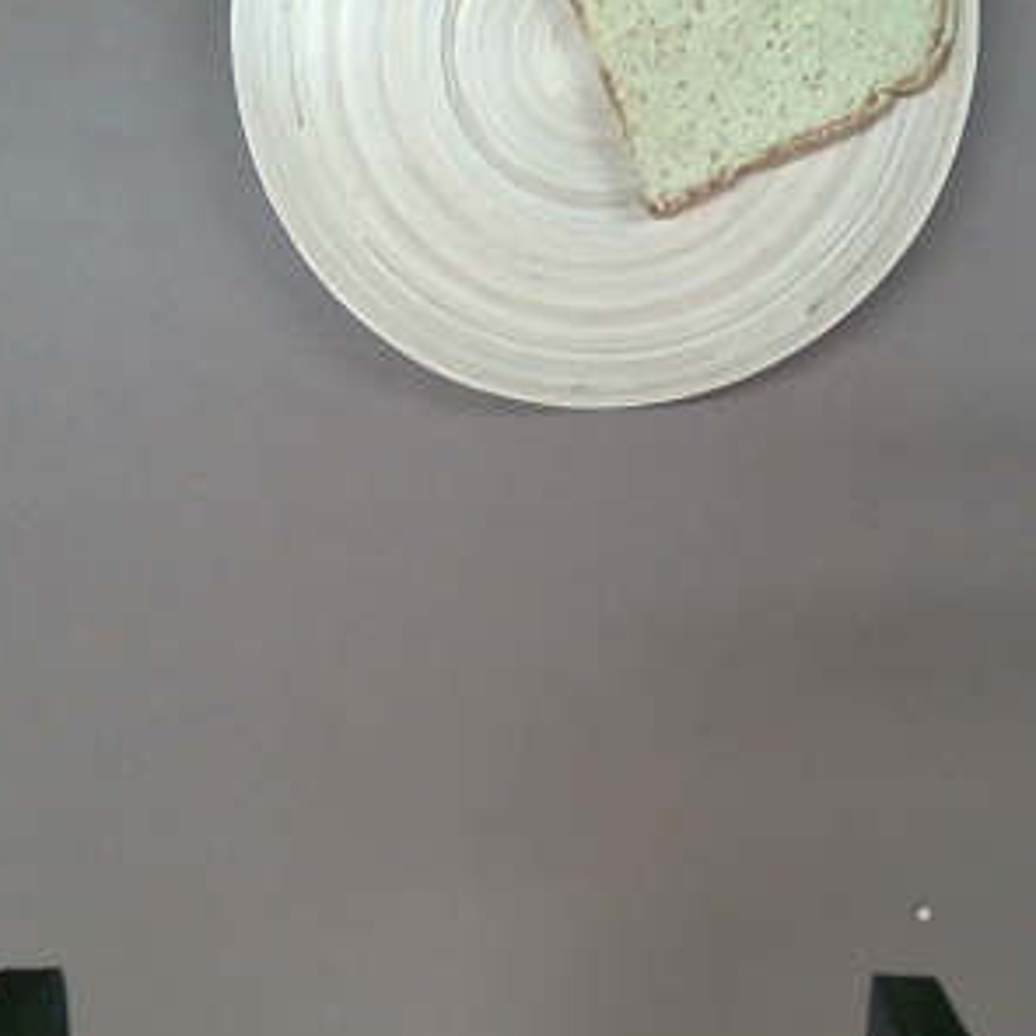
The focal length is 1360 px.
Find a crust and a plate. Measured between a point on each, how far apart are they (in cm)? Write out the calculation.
Crust: at (918, 82), depth ≈ 53.7 cm
Plate: at (446, 169), depth ≈ 58.4 cm
Offset across the image ≈ 19.3 cm
Depth offset = 58.4 − 53.7 = 4.7 cm
Distance = √(offset across the image² + depth offset²) = √(19.3² + 4.7²) = 19.9 cm
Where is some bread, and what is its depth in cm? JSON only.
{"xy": [757, 19], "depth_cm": 54.7}
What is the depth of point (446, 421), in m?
0.618
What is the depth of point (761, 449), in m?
0.617
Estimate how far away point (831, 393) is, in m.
0.612
